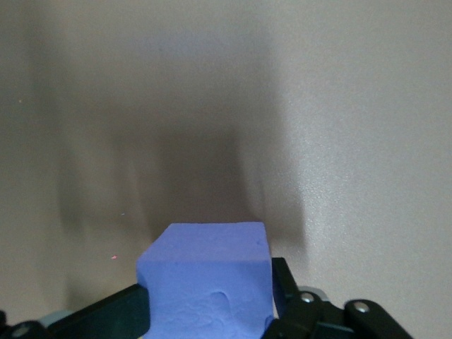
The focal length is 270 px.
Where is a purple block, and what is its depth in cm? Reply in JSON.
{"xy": [205, 273], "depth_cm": 12.1}
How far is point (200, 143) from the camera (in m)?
0.167
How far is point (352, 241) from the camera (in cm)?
16.4
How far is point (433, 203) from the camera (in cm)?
15.8
